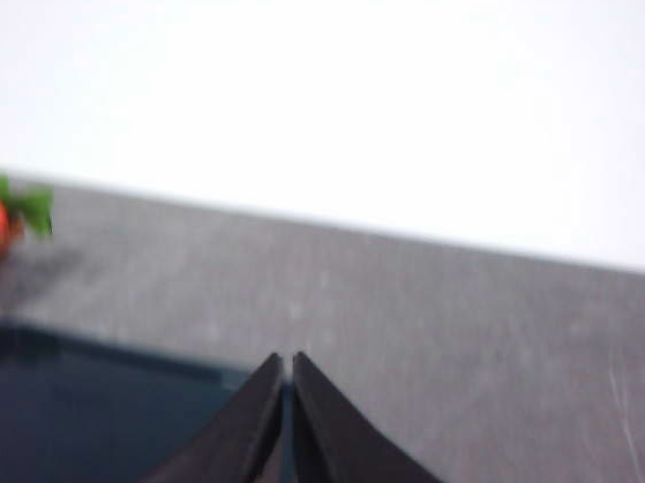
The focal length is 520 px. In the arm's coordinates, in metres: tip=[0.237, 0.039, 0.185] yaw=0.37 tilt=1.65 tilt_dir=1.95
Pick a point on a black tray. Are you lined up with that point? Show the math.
Black tray: pixel (46, 412)
Spot straight below the gripper: below the image
Offset right in the image ≈ -0.149 m
Offset up in the image ≈ 0.188 m
Image right, in the arm's axes = (cos(yaw), sin(yaw)) = (cos(0.37), sin(0.37)) = (0.932, 0.362)
Image up, in the arm's axes = (-sin(yaw), cos(yaw)) = (-0.362, 0.932)
Move = offset right × image right + offset up × image up = -0.149 × (0.932, 0.362) + 0.188 × (-0.362, 0.932) = (-0.207, 0.121) m
New position = tip + move = (0.237, 0.039) + (-0.207, 0.121) = (0.030, 0.160) m
Distance to move = √((-0.207)² + 0.121²) = 0.240 m
Lined up (within 0.02 m)? 0.240 ≥ 0.02, so no
